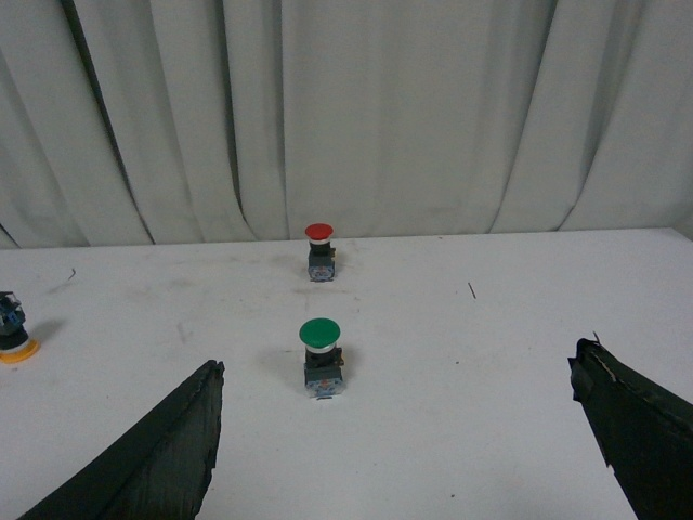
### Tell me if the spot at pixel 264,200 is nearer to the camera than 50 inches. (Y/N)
Y.

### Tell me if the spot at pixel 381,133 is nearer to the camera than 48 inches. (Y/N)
Y.

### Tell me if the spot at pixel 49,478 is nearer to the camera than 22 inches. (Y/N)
Y.

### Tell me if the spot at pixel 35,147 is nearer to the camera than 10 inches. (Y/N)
N.

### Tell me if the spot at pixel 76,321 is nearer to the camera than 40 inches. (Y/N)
Y.

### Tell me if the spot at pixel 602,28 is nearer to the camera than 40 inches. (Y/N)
Y.

